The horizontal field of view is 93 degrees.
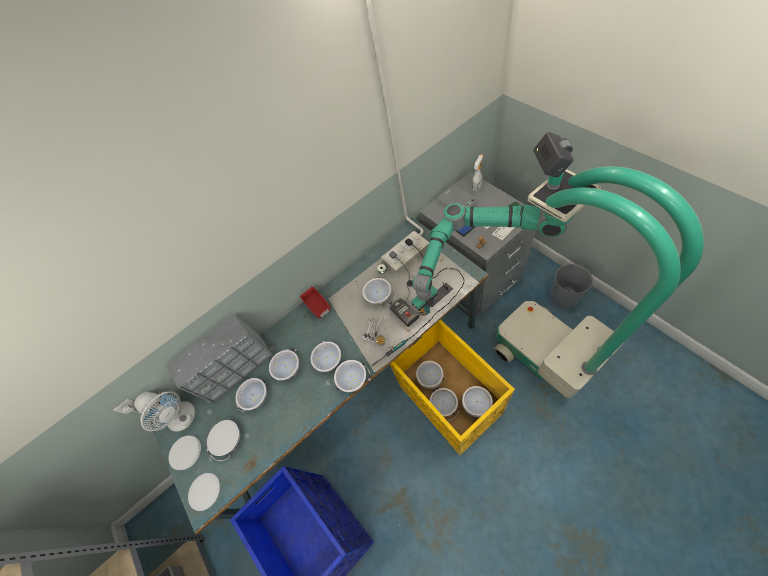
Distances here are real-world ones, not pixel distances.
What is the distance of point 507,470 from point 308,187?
201.4cm

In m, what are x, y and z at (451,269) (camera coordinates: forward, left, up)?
(2.155, -0.400, 0.110)

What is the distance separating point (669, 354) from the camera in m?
2.412

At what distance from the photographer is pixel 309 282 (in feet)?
7.153

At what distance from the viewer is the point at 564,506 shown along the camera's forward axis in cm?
209.4

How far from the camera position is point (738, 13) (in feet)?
4.190

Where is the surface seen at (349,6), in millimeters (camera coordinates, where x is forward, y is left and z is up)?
(1352, 128, 1046)

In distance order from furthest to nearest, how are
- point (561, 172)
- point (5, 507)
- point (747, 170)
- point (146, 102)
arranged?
1. point (5, 507)
2. point (747, 170)
3. point (561, 172)
4. point (146, 102)

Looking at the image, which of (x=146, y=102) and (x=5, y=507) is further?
(x=5, y=507)

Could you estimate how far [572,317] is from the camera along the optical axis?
8.705 feet

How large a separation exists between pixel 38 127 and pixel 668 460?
125.63 inches

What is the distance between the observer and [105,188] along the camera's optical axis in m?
1.203

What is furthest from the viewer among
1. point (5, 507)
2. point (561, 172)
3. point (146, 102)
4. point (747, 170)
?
point (5, 507)

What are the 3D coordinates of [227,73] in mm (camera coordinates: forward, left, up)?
(1228, 528, 724)

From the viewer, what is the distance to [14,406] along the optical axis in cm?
146.0

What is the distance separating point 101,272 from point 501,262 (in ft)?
6.728

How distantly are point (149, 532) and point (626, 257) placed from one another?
360.0 cm

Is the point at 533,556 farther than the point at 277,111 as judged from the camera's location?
Yes

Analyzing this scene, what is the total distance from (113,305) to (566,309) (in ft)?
8.965

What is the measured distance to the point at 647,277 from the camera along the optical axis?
7.599 feet

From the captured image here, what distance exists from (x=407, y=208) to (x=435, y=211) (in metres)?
0.190

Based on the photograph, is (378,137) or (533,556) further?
(533,556)

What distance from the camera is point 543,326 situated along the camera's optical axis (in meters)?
2.431
